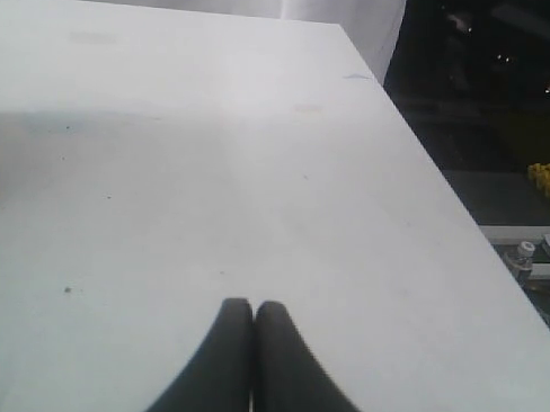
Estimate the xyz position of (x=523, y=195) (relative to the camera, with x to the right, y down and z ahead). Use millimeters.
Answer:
(797, -35, 1829)

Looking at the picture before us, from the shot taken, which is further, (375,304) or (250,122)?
(250,122)

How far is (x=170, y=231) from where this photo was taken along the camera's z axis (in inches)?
14.26

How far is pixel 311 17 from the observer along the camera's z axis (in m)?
0.786

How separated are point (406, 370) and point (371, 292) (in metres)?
0.056

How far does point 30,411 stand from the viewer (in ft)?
0.833

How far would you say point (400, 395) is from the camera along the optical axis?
0.291 meters

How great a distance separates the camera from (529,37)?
2678 millimetres

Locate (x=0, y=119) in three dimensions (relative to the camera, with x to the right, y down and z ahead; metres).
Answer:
(-0.217, -0.068, 0.434)

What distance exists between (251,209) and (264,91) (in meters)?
0.189

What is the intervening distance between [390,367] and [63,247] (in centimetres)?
20.3

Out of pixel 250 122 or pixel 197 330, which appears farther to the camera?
pixel 250 122

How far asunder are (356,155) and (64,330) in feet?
0.909

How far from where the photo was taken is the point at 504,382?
30.8 cm

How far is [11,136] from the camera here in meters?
0.419

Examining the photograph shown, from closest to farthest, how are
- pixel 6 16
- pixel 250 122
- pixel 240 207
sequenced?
pixel 240 207
pixel 250 122
pixel 6 16

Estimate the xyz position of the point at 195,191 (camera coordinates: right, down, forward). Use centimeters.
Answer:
(-5.8, -1.0, 39.9)

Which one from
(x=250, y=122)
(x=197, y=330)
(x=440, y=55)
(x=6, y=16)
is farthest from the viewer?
(x=440, y=55)

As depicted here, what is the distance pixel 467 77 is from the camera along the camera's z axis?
255.4 cm

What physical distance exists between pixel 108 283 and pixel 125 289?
0.011 meters

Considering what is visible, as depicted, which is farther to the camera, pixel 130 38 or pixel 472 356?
pixel 130 38

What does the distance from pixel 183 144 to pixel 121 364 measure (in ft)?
0.689

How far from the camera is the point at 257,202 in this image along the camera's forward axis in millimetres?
401
